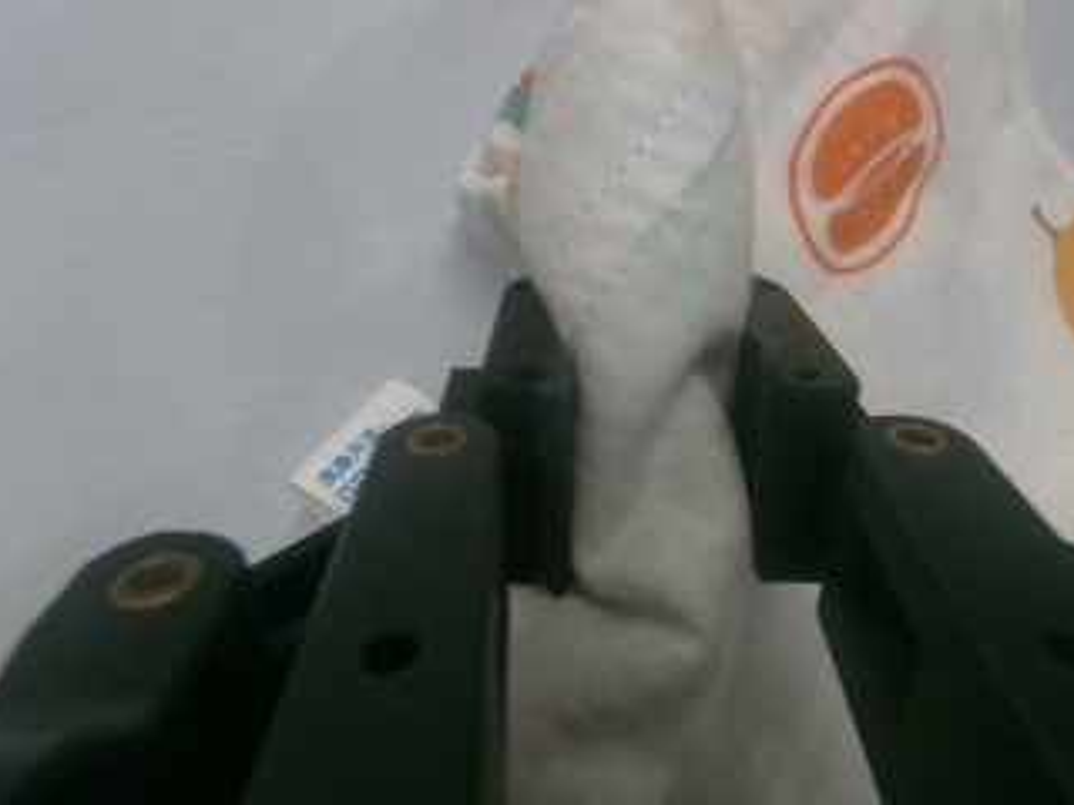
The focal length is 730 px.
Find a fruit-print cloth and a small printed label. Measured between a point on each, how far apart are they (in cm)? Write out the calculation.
Fruit-print cloth: pixel (797, 142), depth ≈ 9.9 cm
Small printed label: pixel (327, 477), depth ≈ 9.7 cm
Offset in the image plane ≈ 7.8 cm
Depth offset = 9.9 - 9.7 = 0.2 cm
Total distance = √(offset in the image plane² + depth offset²) = √(7.8² + 0.2²) = 7.8 cm
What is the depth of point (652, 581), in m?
0.08
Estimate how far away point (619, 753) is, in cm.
8.4
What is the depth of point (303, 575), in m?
0.07
